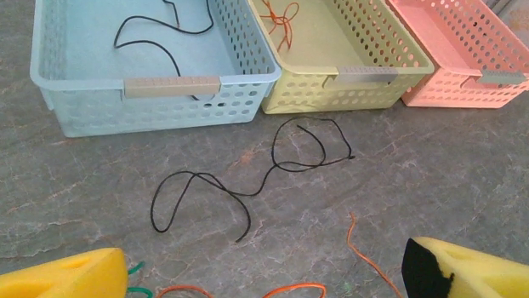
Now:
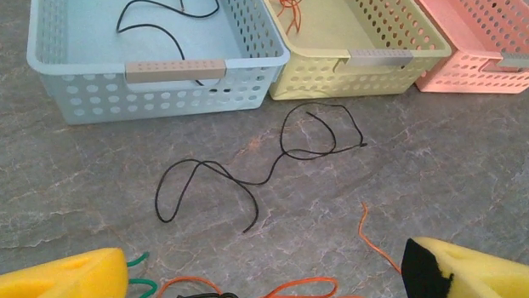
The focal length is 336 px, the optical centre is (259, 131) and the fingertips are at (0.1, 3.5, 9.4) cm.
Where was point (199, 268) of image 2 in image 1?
[193, 277]
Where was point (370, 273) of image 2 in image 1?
[358, 282]
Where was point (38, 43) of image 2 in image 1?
[40, 60]
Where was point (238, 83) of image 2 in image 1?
[231, 98]
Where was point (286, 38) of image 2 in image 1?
[277, 55]
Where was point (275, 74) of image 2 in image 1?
[267, 90]
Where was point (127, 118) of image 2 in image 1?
[124, 131]
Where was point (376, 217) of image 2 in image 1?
[364, 227]
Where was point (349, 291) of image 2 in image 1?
out of view
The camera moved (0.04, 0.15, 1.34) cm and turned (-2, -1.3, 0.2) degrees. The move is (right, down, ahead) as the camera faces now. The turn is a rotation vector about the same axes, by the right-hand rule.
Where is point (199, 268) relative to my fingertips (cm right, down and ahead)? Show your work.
In image 1: (193, 277)
Lens distortion: small
Without the rotation = (193, 277) rotated by (2, 1.3, -0.2) degrees = (202, 263)
Parallax in y = 263 - 268 = -5 px, too small to triangulate
Estimated depth ≈ 26.3 cm
Right of the camera = (x - centre x) × depth / focal length = (199 - 259) × 26.3 / 336 = -4.7 cm
Down from the camera = (y - centre y) × depth / focal length = (268 - 131) × 26.3 / 336 = 10.7 cm
Offset = (right, down, depth) - fingertips = (-4.7, 10.7, 26.3) - (0.1, 3.5, 9.4) = (-4.8, 7.2, 16.9) cm
Would closing now pinch that exact spot? no
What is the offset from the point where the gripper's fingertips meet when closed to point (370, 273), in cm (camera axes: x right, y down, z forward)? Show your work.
In image 1: (358, 282)
Lens distortion: small
Without the rotation = (358, 282) rotated by (2, 1.3, -0.2) degrees = (365, 269)
Parallax in x = 365 - 370 = -5 px, too small to triangulate
Estimated depth ≈ 29.3 cm
Right of the camera ≈ 9.8 cm
Down from the camera ≈ 12.5 cm
Offset = (right, down, depth) - fingertips = (9.8, 12.5, 29.3) - (0.1, 3.5, 9.4) = (9.7, 9.0, 19.9) cm
Would closing now pinch that exact spot? no
